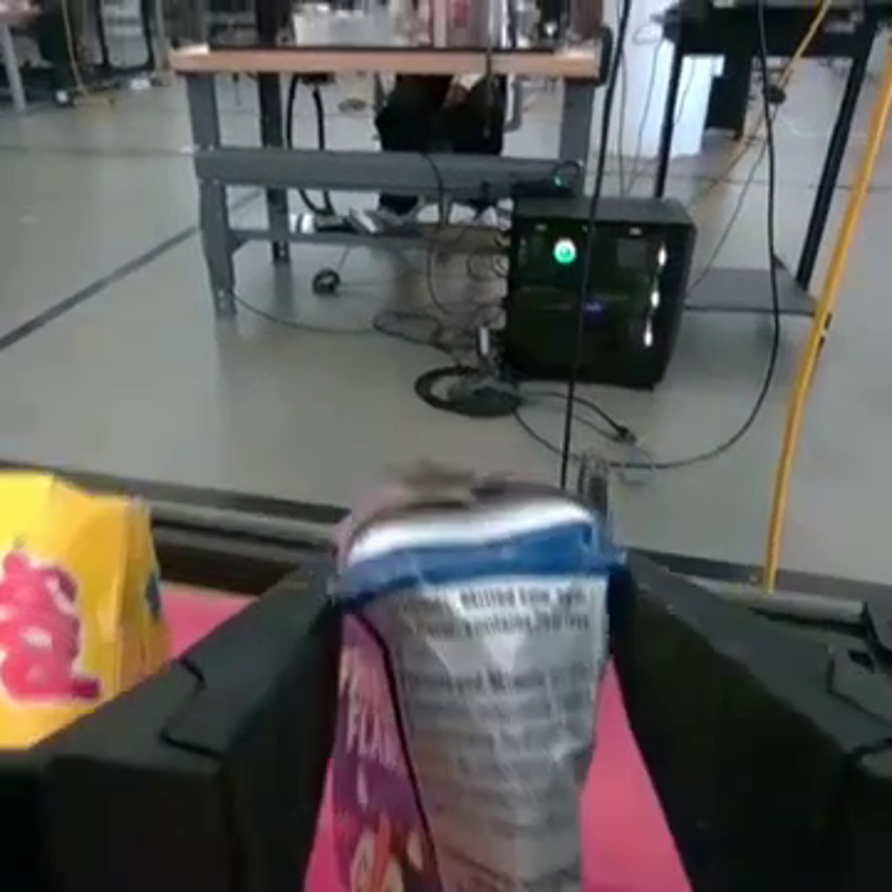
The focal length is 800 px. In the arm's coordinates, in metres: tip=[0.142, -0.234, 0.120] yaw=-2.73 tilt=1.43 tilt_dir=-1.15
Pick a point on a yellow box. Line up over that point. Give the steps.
Yellow box: at (6, 618)
Where the gripper would land: (473, 587)
Gap right in the image ≈ -0.055 m
Gap up in the image ≈ -0.018 m
Image right, in the arm's axes = (cos(yaw), sin(yaw)) = (cos(-2.73), sin(-2.73)) = (-0.916, -0.400)
Image up, in the arm's axes = (-sin(yaw), cos(yaw)) = (0.400, -0.916)
Move = gap right × image right + gap up × image up = -0.055 × (-0.916, -0.400) + (-0.018) × (0.400, -0.916) = (0.043, 0.038) m
New position = tip + move = (0.142, -0.234) + (0.043, 0.038) = (0.185, -0.196) m
Distance to move = √(0.043² + 0.038²) = 0.057 m
Lined up already (within 0.02 m)? 0.057 ≥ 0.02, so no
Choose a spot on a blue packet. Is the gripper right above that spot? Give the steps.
Blue packet: at (464, 670)
Where the gripper would land: (473, 587)
Gap right in the image ≈ -0.003 m
Gap up in the image ≈ -0.018 m
Image right, in the arm's axes = (cos(yaw), sin(yaw)) = (cos(-2.73), sin(-2.73)) = (-0.916, -0.400)
Image up, in the arm's axes = (-sin(yaw), cos(yaw)) = (0.400, -0.916)
Move = gap right × image right + gap up × image up = -0.003 × (-0.916, -0.400) + (-0.018) × (0.400, -0.916) = (-0.004, 0.018) m
New position = tip + move = (0.142, -0.234) + (-0.004, 0.018) = (0.138, -0.216) m
Distance to move = √((-0.004)² + 0.018²) = 0.018 m
Lined up (within 0.02 m)? 0.018 < 0.02, so yes
